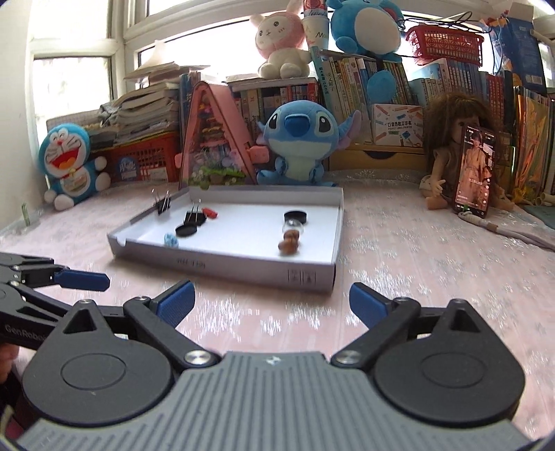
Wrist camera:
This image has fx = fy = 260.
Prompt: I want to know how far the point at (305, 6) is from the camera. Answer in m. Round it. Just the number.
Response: 0.52

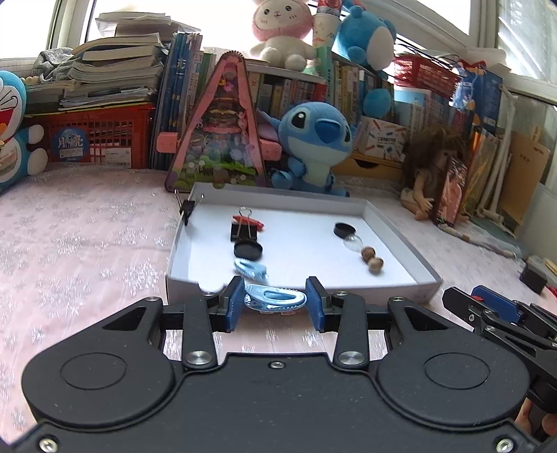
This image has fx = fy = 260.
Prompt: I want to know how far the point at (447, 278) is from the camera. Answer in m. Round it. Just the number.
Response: 0.33

